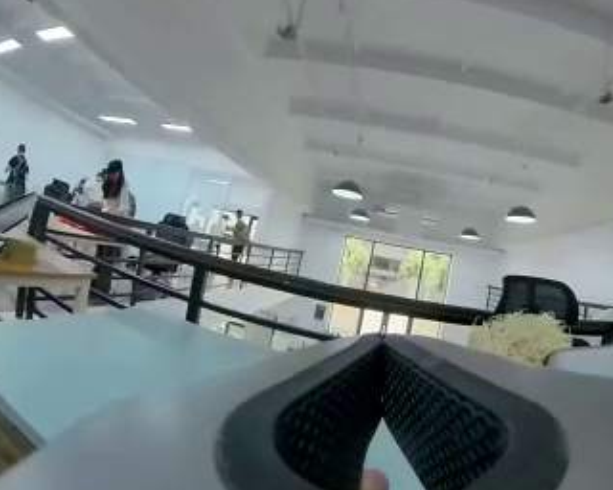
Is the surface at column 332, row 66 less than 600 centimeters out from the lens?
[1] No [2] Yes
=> 2
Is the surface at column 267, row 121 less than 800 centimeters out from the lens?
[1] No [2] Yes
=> 2
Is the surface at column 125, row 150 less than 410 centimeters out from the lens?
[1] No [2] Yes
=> 1
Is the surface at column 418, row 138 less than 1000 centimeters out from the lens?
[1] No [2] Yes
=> 2
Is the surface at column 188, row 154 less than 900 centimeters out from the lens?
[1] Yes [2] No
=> 1
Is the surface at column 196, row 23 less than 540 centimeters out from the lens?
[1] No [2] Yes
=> 2
